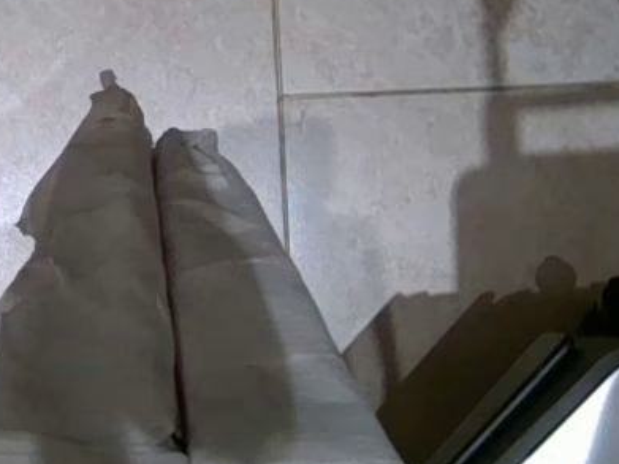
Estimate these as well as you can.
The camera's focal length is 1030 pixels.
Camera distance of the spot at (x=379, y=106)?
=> Its depth is about 0.736 metres.
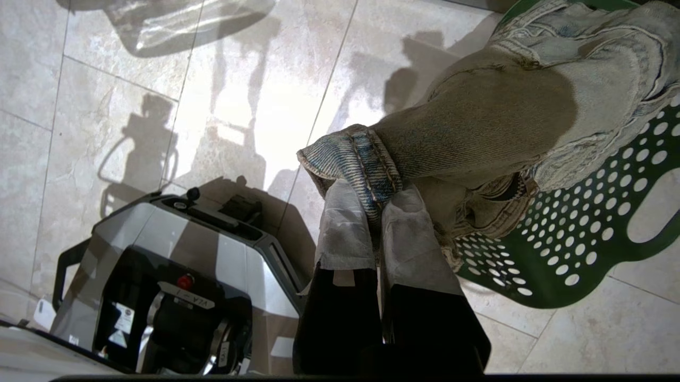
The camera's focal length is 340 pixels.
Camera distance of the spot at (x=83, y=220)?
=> Its depth is about 0.961 metres.
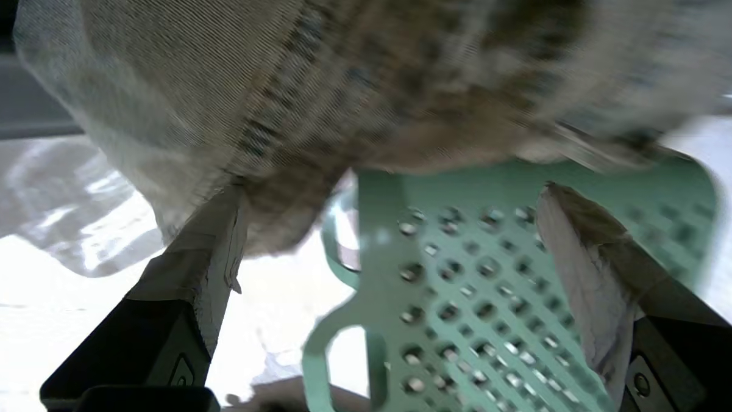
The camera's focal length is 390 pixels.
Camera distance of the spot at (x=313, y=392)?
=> Its depth is about 0.338 metres.
